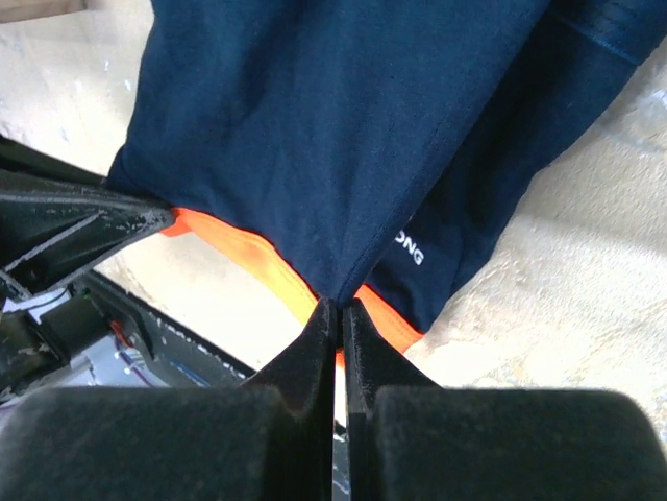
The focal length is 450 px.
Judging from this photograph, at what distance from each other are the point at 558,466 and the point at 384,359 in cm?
6.1

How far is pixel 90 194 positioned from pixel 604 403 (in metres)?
0.232

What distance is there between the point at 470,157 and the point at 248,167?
10.4 cm

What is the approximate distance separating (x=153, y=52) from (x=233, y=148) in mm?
52

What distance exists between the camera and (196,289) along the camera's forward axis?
0.379 m

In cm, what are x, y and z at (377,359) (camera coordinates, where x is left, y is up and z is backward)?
(-0.9, -2.2, -9.0)

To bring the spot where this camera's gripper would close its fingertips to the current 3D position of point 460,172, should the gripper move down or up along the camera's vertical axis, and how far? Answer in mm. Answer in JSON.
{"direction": "up", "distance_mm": 44}

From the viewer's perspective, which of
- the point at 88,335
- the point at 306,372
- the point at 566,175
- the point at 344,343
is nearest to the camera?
the point at 306,372

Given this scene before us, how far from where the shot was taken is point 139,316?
1.657ft

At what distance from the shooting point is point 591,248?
146 mm

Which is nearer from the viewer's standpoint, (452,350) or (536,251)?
(536,251)

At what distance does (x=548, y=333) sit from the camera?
17.3 centimetres

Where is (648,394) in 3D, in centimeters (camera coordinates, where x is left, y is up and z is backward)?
(-11.4, -5.2, -15.8)

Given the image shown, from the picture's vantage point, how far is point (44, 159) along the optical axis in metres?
0.219

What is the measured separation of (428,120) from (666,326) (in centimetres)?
10.2

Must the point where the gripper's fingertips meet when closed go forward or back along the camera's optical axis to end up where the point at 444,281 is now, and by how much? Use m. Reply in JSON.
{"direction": "forward", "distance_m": 0.029}

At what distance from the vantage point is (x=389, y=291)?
0.624ft

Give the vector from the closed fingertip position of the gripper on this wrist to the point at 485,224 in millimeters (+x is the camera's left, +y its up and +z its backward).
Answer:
(-51, 27, -10)

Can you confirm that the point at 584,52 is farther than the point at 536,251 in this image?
No

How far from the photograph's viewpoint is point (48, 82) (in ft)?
1.186

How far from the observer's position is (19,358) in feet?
1.572

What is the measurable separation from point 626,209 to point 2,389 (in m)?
0.551

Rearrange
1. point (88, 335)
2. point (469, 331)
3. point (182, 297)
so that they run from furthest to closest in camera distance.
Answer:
point (88, 335) → point (182, 297) → point (469, 331)

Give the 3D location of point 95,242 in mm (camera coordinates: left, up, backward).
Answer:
(123, 4, -236)

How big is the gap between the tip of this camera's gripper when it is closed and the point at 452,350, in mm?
90

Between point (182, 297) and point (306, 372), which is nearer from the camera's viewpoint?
point (306, 372)

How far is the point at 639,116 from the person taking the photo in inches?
4.71
